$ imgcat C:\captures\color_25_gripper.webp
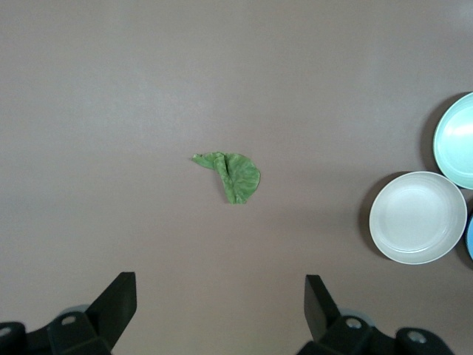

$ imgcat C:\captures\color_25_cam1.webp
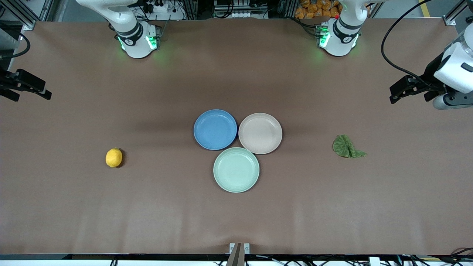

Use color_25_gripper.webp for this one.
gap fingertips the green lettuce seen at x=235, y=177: 0.442 m
